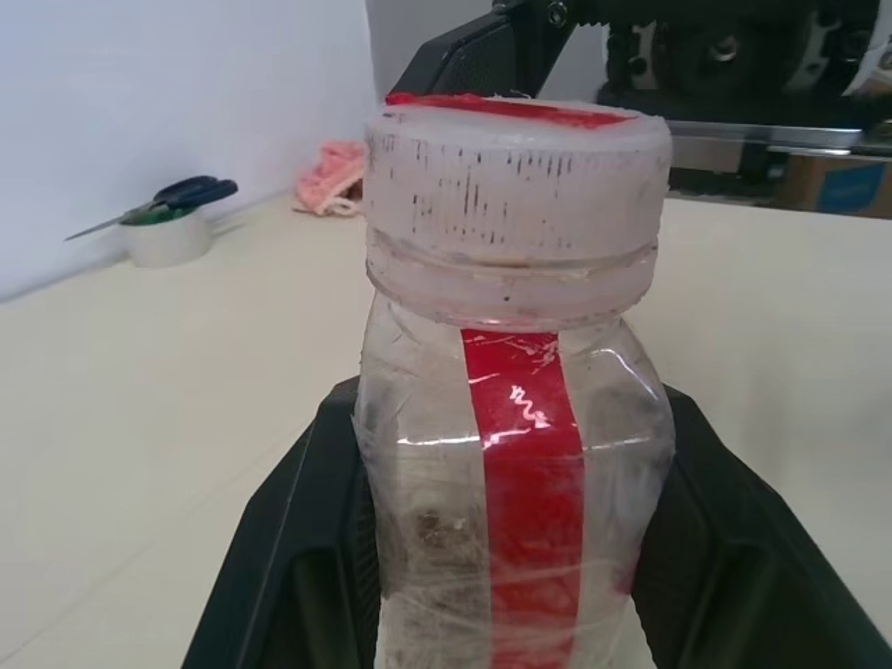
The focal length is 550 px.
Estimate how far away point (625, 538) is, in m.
0.067
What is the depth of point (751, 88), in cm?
12.0
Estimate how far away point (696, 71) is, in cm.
12.6
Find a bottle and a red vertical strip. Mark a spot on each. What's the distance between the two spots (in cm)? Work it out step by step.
Bottle: at (516, 435), depth: about 6.0 cm
Red vertical strip: at (534, 467), depth: about 6.0 cm
Gap across the image: about 0.4 cm
Depth gap = 6.0 - 6.0 = 0.0 cm
Total distance = sqrt(gap across the image^2 + depth gap^2) = sqrt(0.4^2 + 0.0^2) = 0.4 cm
